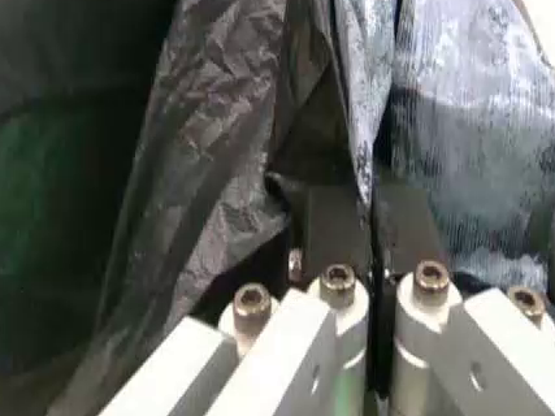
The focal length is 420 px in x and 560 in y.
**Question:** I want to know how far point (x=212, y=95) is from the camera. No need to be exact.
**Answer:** Approximately 0.14 m

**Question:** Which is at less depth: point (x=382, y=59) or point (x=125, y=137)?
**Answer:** Point (x=382, y=59)

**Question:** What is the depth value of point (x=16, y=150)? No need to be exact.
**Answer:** Approximately 0.17 m

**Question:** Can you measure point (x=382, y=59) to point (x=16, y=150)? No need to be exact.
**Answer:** Approximately 0.14 m

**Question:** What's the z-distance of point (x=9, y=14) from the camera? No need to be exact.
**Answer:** Approximately 0.15 m

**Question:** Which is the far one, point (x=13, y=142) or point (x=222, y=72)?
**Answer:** Point (x=13, y=142)

